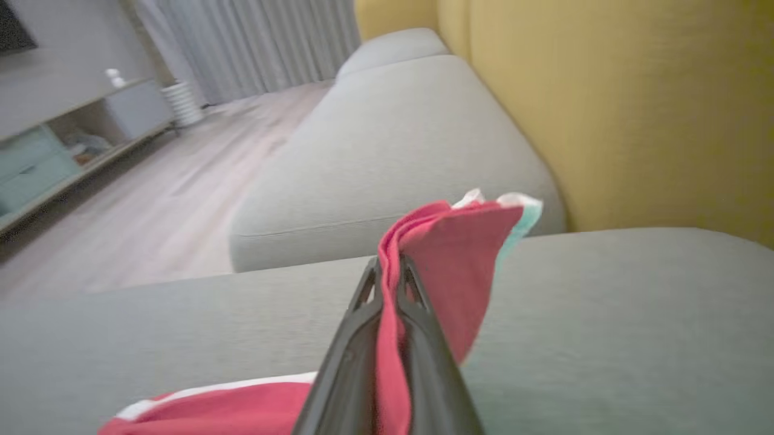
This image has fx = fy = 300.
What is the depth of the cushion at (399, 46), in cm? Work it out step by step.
Real size ≈ 52.3 cm
Edge pixels: (347, 59), (439, 38)
Size in the image = √((439 − 347)² + (59 − 38)²) = 94 px
Depth = focal length × real size / size in the image = 300 × 52.3 / 94 = 166.9 cm
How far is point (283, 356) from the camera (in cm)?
23.9
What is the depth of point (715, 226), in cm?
35.5
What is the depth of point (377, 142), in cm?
57.2
